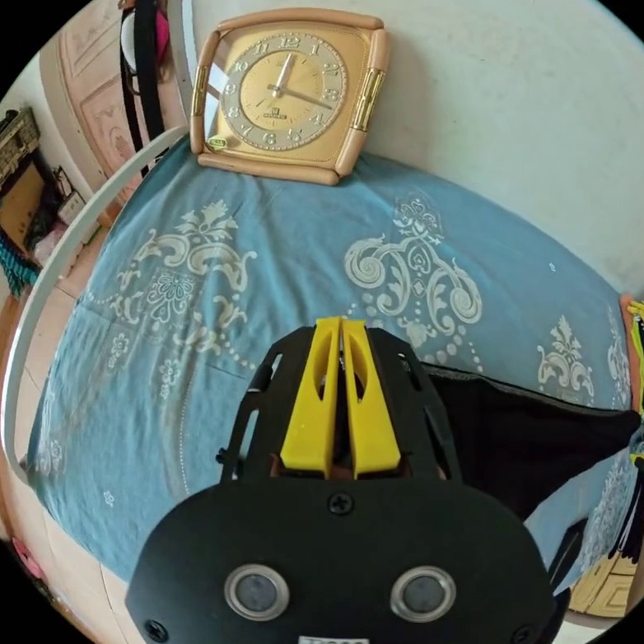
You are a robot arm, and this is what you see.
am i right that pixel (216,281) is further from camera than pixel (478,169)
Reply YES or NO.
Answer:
NO.
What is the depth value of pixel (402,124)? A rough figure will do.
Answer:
470 millimetres.
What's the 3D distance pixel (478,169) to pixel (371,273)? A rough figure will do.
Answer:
512 millimetres.
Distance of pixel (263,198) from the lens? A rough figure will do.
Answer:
484 millimetres.
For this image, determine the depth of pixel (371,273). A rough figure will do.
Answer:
423 millimetres.
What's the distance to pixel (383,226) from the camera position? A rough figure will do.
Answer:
470 millimetres.
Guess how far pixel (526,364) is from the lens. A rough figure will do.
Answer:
363 millimetres.
